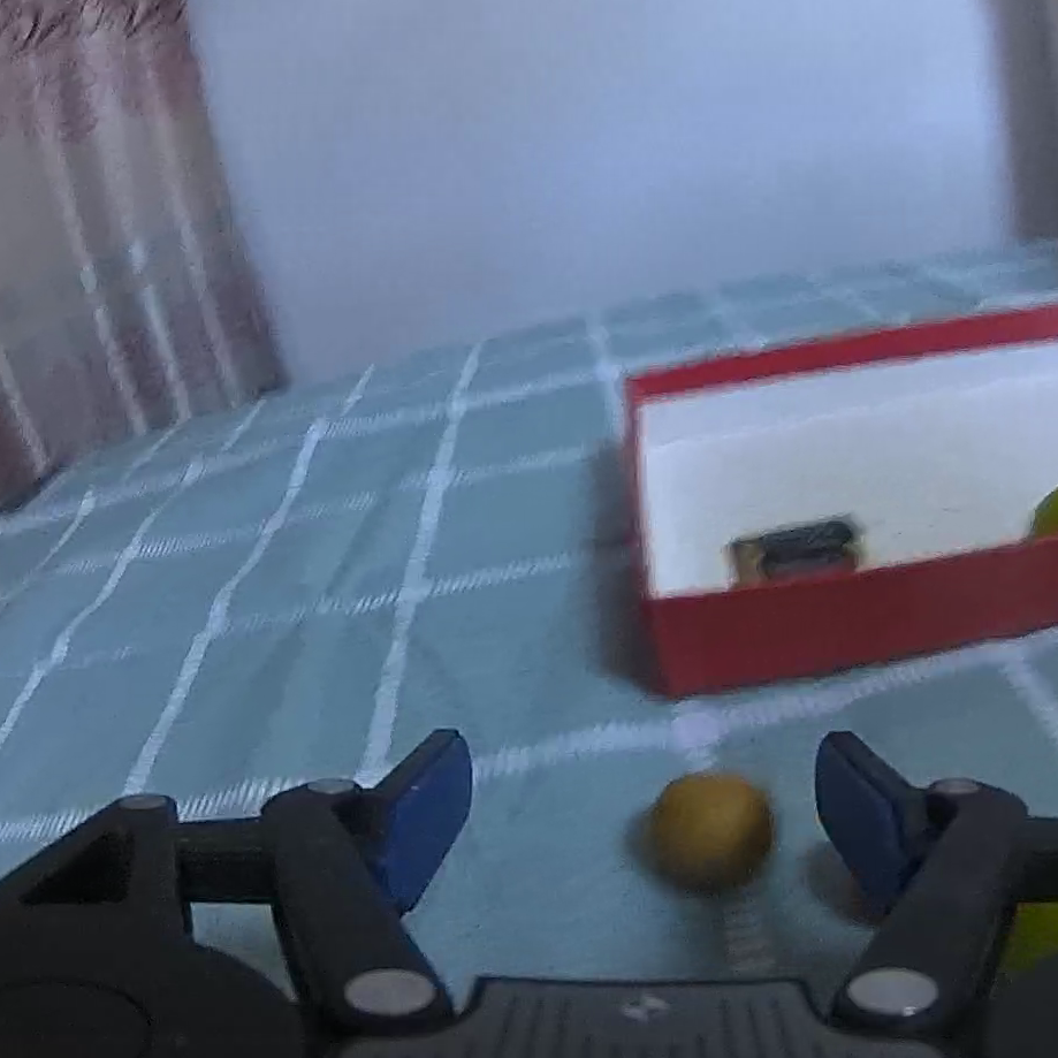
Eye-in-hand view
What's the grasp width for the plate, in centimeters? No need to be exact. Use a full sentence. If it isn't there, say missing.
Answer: missing
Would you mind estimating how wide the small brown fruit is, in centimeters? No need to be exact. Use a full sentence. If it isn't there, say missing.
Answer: The width of the small brown fruit is 3 centimeters.
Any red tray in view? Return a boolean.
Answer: true
